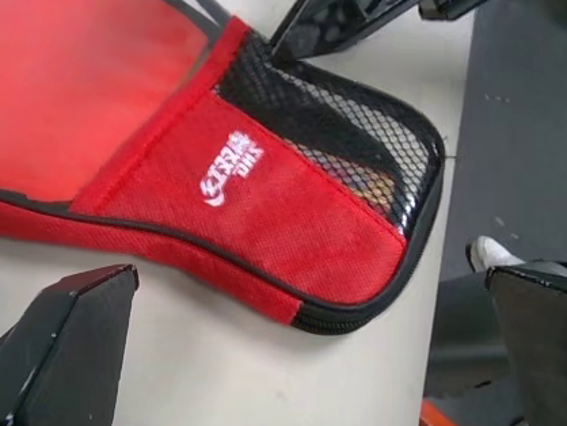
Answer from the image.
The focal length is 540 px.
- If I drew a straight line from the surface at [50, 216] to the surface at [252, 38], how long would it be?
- 12.6 cm
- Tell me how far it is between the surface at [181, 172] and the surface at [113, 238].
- 3.6 cm
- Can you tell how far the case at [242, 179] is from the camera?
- 20.5 cm
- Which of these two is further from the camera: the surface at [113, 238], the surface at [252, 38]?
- the surface at [252, 38]
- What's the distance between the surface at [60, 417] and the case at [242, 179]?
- 14.6 cm
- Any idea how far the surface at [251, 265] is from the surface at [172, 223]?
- 3.1 cm
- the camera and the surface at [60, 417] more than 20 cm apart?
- no
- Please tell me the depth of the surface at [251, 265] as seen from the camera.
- 18.7 cm
